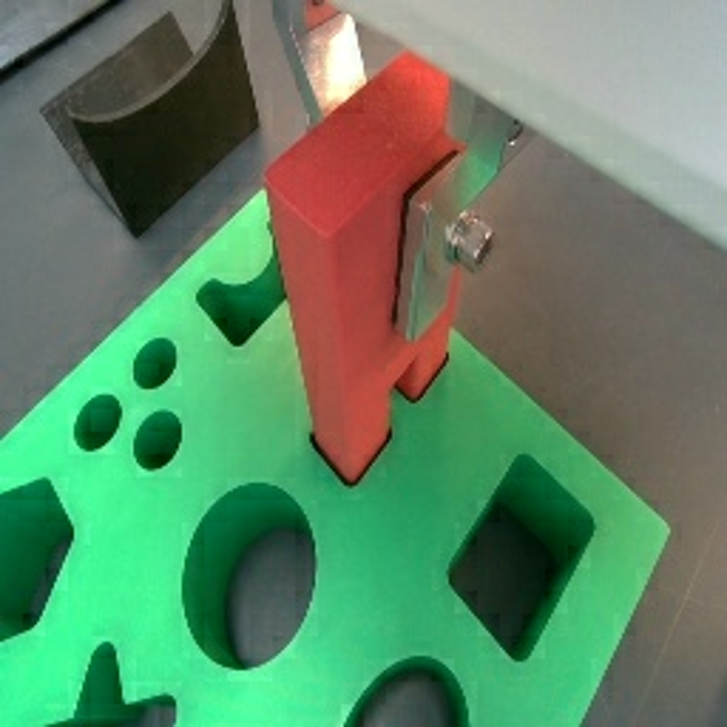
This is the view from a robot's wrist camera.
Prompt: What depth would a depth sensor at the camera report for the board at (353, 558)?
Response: roughly 17.1 centimeters

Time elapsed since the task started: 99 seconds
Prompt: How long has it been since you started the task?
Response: It has been 99 seconds since I started the task.

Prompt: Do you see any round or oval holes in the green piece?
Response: Yes, several.

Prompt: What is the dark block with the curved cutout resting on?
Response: The grey surface

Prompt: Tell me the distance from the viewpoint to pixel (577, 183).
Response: roughly 30.0 centimeters

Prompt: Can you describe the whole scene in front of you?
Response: My gripper is holding a red block whose two legs meet matching holes in a green shape-sorting board. The board has other cutouts, including ovals, a diamond-like hole and part of a star. A dark block with a curved cutout sits on the grey surface nearby.

